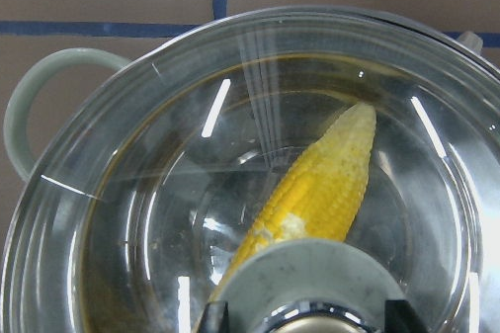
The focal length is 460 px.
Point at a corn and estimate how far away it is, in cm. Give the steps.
Pixel: (314, 203)
Opposite edges: (273, 191), (345, 238)
Size in the image = sqrt((345 - 273)^2 + (238 - 191)^2) = 86 px
Actual size ≈ 4.4 cm
Depth = focal length * actual size / size in the image = 460 * 4.4 / 86 = 23.5 cm
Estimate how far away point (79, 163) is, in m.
0.195
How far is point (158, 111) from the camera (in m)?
0.201
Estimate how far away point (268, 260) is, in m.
0.156
